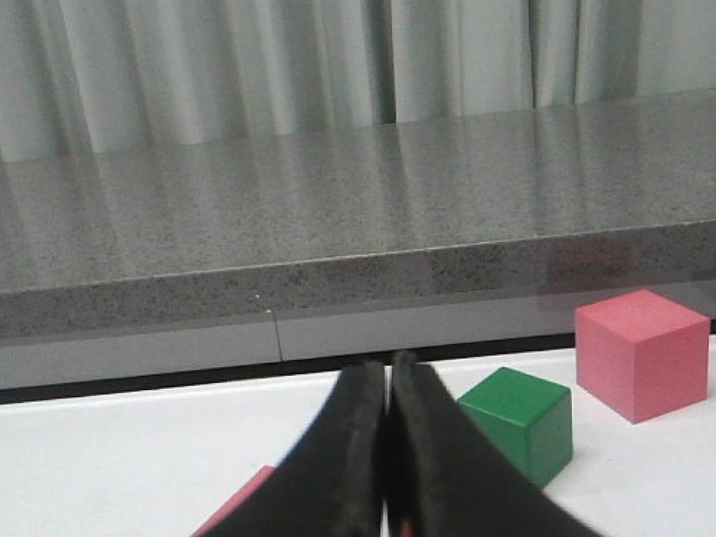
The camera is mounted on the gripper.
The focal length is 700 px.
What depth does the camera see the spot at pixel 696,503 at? 15 in
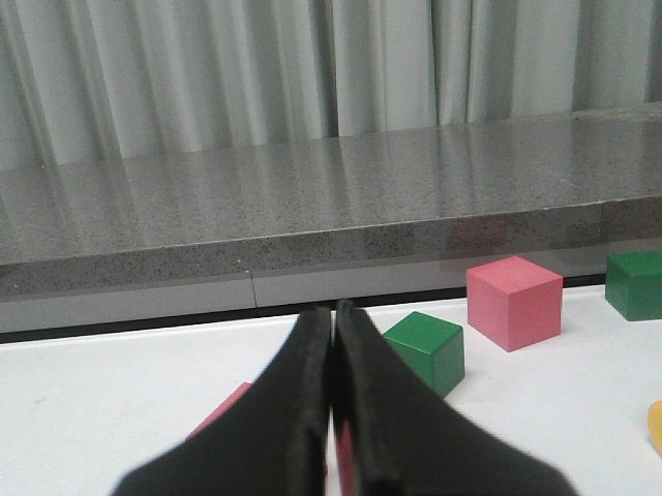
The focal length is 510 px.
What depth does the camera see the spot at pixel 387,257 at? 22 in
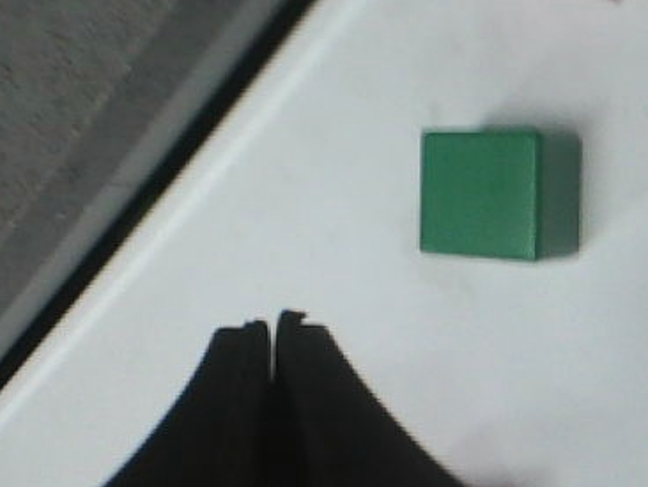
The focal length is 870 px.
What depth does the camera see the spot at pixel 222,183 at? 19 in
